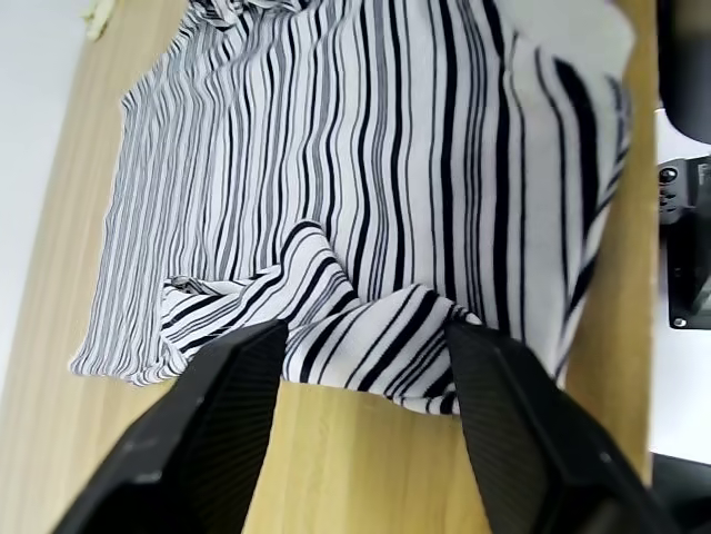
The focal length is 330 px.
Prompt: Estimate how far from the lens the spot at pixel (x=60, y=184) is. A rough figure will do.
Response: 55 cm

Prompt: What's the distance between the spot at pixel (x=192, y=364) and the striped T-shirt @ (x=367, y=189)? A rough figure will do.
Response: 10 cm

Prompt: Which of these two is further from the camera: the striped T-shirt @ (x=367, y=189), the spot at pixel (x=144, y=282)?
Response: The spot at pixel (x=144, y=282)

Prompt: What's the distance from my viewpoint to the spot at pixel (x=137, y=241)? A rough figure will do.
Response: 30 cm

